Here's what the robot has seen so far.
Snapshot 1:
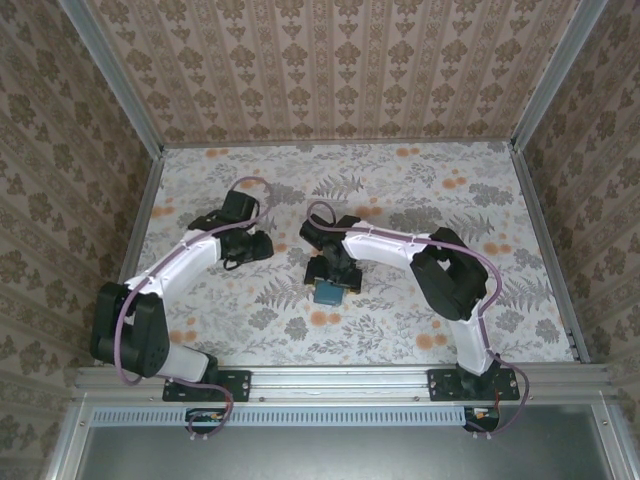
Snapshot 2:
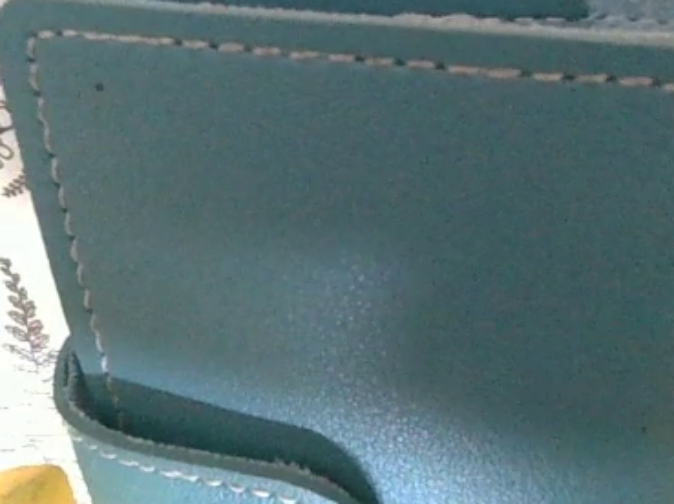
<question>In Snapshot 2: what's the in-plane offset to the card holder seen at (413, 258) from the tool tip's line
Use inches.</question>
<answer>The move is 0.0 inches to the right and 1.7 inches up.</answer>
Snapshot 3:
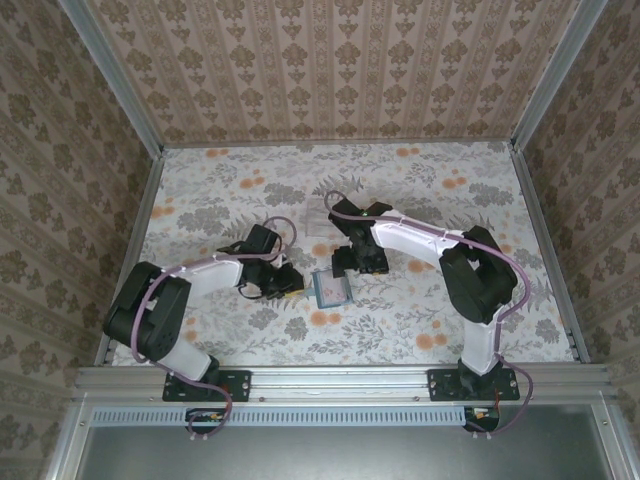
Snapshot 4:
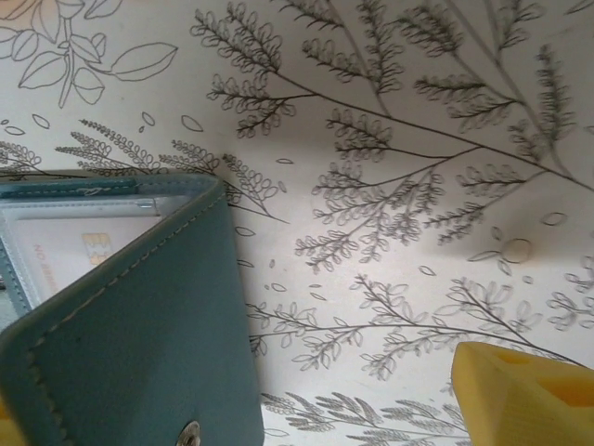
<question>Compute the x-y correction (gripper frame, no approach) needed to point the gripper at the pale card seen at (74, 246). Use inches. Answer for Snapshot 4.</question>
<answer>Move the gripper 2.9 inches to the left and 0.6 inches up.</answer>
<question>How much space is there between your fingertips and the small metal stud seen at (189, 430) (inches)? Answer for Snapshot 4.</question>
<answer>About 1.4 inches from the small metal stud seen at (189, 430).</answer>
